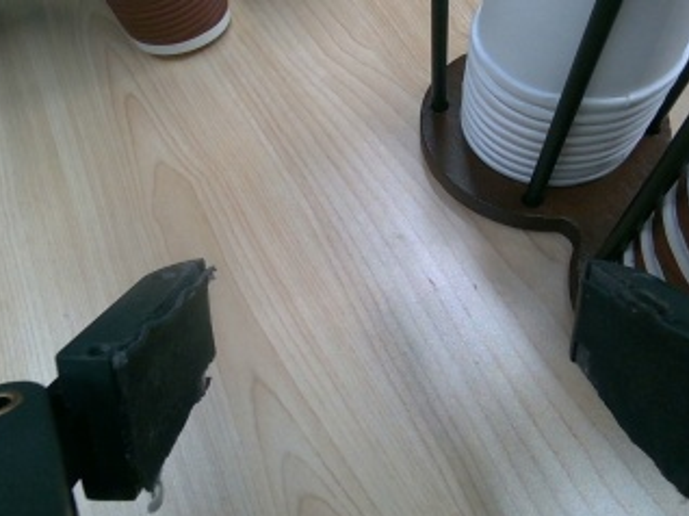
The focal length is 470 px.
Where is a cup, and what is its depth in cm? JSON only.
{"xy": [172, 27], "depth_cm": 25.9}
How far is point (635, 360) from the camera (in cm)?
7.8
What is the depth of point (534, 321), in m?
0.181
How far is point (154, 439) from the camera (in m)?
0.071
